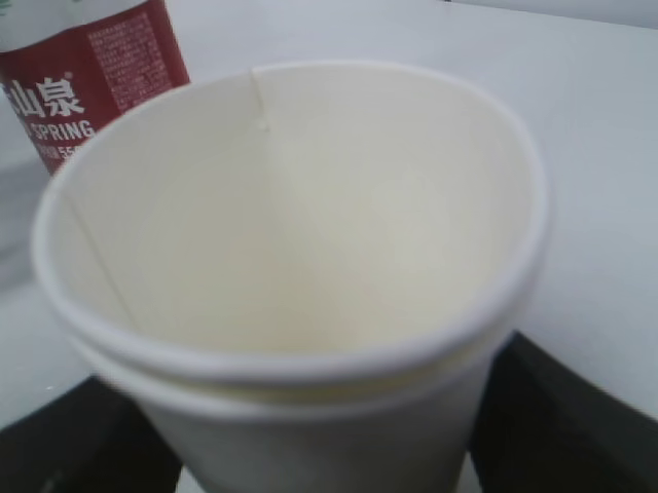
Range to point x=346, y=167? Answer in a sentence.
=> The z-distance from the camera to point x=346, y=167 is 11.3 cm.
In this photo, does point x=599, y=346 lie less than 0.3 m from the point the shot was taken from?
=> yes
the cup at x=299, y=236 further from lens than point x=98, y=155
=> yes
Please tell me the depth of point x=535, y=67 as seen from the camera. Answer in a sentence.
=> The depth of point x=535, y=67 is 30.7 cm.
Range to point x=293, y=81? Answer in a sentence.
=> The z-distance from the camera to point x=293, y=81 is 10.5 cm.
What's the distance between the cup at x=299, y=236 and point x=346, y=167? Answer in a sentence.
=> The real-world distance between the cup at x=299, y=236 and point x=346, y=167 is approximately 2.2 cm.
